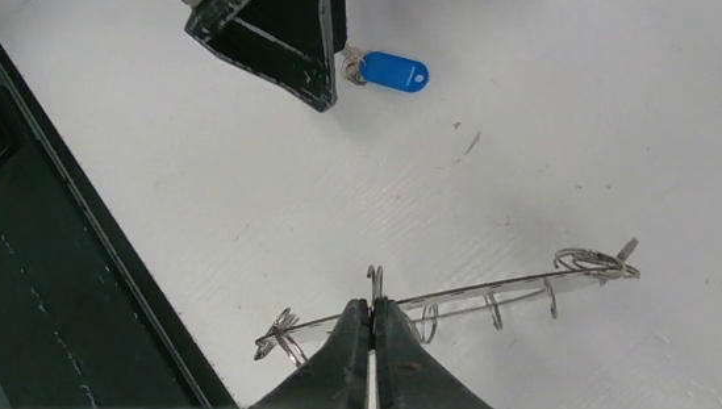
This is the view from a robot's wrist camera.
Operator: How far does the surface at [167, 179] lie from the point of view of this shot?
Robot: Its depth is about 43.0 centimeters.
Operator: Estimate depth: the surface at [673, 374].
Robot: Close to 30.4 centimeters.
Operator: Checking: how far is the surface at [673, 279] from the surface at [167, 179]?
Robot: Straight line: 34.8 centimeters.
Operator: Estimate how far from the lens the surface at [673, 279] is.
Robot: About 31.4 centimeters.
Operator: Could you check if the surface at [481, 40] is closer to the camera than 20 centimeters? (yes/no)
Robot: no
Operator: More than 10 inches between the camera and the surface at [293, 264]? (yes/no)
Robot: yes
